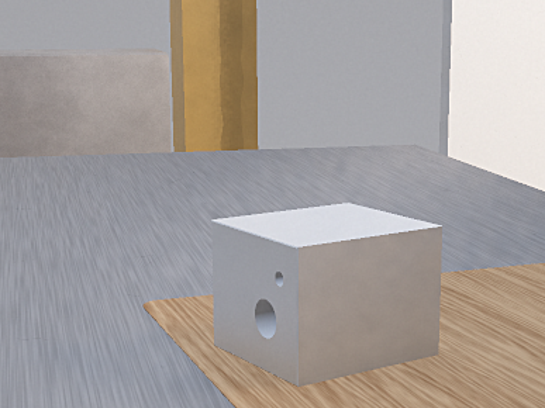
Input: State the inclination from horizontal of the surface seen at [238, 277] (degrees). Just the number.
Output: 90
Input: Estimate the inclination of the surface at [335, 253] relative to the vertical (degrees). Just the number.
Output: 0
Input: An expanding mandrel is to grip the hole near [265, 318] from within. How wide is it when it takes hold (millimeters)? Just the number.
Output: 18
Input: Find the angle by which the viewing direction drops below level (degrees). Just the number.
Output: 10
